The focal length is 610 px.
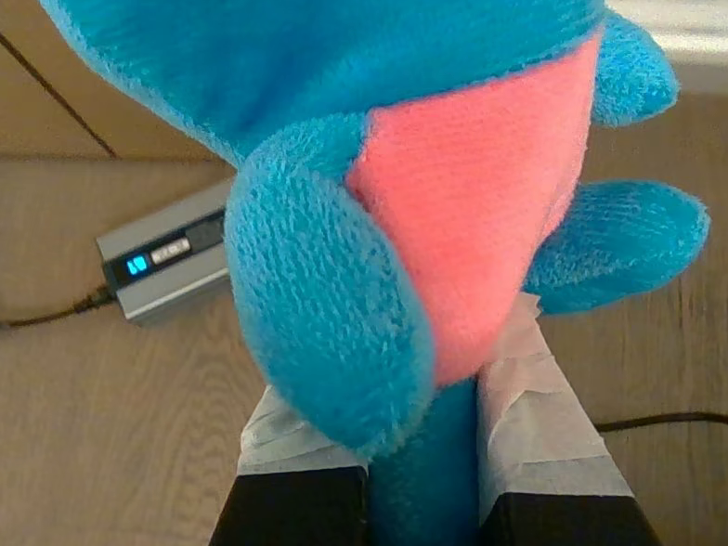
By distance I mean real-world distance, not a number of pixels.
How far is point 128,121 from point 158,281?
16.4 centimetres

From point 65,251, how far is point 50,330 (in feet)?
0.300

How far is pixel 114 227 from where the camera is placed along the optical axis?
2.248 ft

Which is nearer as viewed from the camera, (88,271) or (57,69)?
(57,69)

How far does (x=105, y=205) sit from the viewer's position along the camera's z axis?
69.3 cm

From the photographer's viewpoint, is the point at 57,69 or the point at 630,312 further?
the point at 630,312

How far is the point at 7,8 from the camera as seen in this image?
447mm

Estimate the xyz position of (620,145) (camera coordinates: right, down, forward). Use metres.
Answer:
(0.296, -0.147, 0.709)

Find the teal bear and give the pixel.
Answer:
(406,167)

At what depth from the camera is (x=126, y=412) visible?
63.7cm

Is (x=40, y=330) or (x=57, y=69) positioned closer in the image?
(x=57, y=69)

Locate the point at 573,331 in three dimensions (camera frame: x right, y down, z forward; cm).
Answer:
(22.5, 6.4, 65.6)

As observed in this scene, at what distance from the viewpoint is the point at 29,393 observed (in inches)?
25.31

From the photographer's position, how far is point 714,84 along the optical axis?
71.4cm

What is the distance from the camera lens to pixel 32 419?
63.7cm

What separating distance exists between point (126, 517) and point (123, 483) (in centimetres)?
3.5

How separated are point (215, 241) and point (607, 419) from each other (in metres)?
0.450

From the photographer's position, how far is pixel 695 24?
670mm
